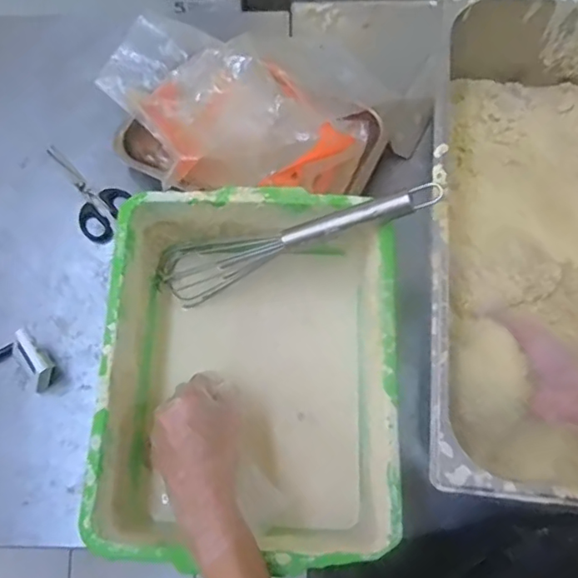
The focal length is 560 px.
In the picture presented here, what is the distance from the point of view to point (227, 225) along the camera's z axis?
591 mm

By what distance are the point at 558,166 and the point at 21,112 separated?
67.0 centimetres

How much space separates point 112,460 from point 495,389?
36.3cm

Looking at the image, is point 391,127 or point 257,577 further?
point 391,127

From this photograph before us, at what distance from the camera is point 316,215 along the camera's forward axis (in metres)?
0.56

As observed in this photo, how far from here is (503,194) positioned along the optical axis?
0.66 metres

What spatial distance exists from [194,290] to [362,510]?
0.29 meters

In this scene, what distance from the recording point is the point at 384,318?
0.53m

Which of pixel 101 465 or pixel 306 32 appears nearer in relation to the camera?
pixel 101 465

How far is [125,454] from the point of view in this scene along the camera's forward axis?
1.725 feet

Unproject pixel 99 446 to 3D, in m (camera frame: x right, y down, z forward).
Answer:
(-0.166, 0.138, 0.482)

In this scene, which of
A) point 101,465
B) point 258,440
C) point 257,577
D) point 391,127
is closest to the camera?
point 257,577

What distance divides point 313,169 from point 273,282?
14.5 cm

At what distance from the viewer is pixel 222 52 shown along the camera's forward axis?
671mm

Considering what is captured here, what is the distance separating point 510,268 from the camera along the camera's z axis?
633 mm

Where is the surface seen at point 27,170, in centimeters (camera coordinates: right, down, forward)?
(-32.8, -14.8, 70.0)

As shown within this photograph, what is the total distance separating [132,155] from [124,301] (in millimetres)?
231

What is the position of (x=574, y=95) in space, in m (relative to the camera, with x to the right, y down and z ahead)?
(0.339, -0.230, 0.699)

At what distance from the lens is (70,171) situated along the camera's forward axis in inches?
27.44

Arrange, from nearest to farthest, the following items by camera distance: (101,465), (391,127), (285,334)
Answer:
(101,465) → (285,334) → (391,127)

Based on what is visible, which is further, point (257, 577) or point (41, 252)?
point (41, 252)

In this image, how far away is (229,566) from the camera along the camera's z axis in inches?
16.75

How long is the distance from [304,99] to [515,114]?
0.835ft
